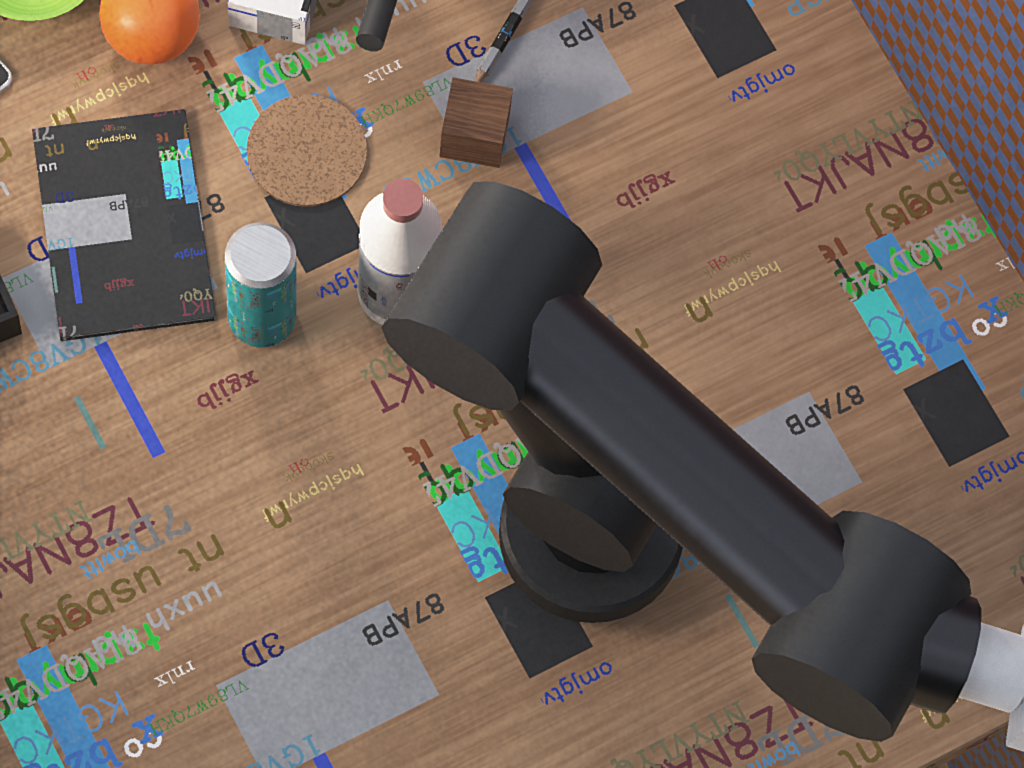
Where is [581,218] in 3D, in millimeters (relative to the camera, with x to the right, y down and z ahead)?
(55, -130, 3142)

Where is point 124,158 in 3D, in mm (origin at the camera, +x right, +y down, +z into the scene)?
(-304, -177, 3130)

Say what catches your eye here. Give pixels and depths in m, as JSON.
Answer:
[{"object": "can", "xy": [261, 284], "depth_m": 2.967}, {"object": "block", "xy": [475, 122], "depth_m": 3.113}]

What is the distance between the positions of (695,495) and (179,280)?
0.592m

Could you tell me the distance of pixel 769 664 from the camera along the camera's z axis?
2.680 metres

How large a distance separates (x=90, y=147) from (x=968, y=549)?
75.3 cm

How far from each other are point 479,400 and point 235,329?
1.294 ft

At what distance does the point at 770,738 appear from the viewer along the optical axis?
300.4cm

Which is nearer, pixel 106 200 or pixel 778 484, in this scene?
pixel 778 484

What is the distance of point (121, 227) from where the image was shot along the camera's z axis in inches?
122.42

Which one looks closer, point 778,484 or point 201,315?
point 778,484

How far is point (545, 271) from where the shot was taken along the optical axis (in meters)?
2.682

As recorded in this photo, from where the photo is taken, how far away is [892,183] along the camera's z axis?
316.5 cm

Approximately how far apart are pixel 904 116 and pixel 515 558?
498 millimetres

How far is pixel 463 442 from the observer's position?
3.073 metres

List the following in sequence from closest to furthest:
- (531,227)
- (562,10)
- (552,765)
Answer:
(531,227), (552,765), (562,10)

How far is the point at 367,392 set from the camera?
10.114 ft

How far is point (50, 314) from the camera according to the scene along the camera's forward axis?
3092 millimetres
